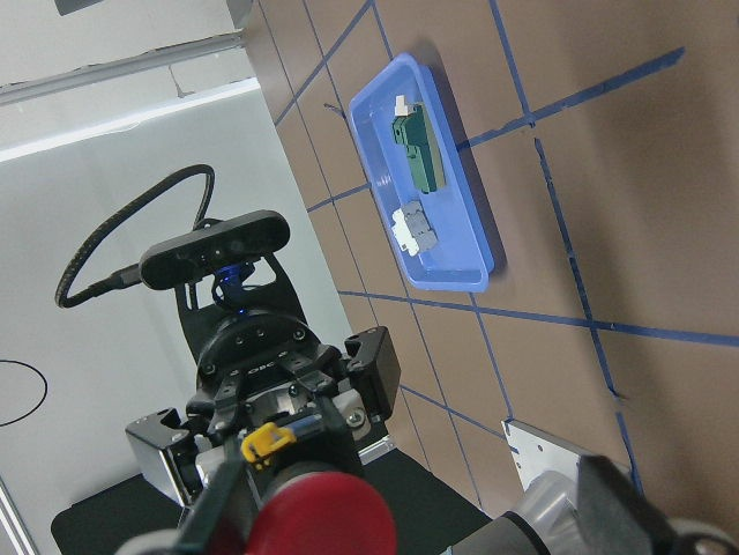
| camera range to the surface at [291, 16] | 1.03 m |
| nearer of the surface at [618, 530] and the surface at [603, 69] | the surface at [618, 530] |
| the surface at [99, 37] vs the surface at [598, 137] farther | the surface at [99, 37] |
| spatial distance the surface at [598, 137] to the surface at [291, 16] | 0.75 m |
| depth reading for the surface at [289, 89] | 1.21 m |
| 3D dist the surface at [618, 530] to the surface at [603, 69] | 0.44 m |
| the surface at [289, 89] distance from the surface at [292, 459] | 1.15 m |
